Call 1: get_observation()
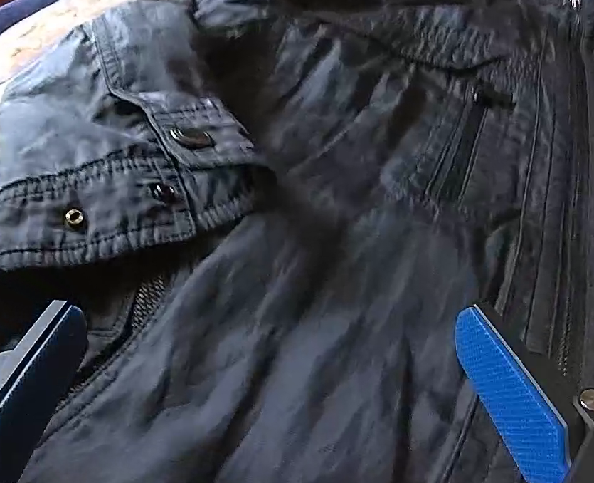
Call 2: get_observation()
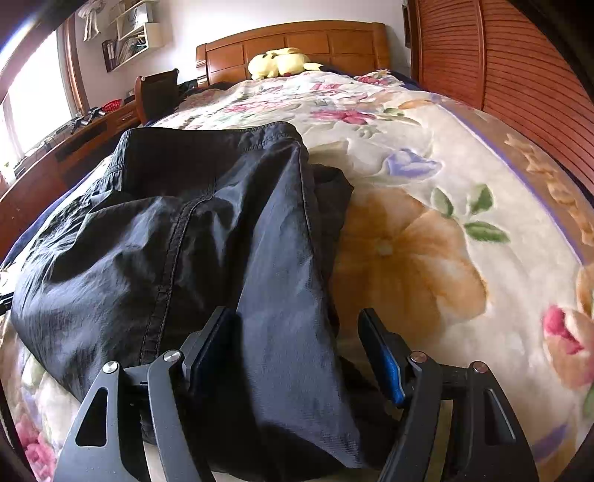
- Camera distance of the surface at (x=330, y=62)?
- The camera is 1.164 m from the surface at (x=330, y=62).
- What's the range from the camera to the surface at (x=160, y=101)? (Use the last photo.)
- Depth: 1.018 m.
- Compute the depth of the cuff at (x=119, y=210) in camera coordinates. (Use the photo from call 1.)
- About 0.167 m from the camera.
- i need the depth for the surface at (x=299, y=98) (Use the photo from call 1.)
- It's 0.230 m away.
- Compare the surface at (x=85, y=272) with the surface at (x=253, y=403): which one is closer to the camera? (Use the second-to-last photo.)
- It looks like the surface at (x=253, y=403) is nearer.
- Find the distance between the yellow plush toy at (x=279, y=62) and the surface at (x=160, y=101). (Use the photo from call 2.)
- Straight line: 0.778 m.
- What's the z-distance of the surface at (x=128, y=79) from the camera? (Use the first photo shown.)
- The surface at (x=128, y=79) sits about 0.214 m away.
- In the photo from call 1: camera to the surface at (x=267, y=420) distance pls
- 0.116 m or so.
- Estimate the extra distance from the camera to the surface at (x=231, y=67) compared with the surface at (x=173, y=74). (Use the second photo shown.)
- Close to 0.221 m.
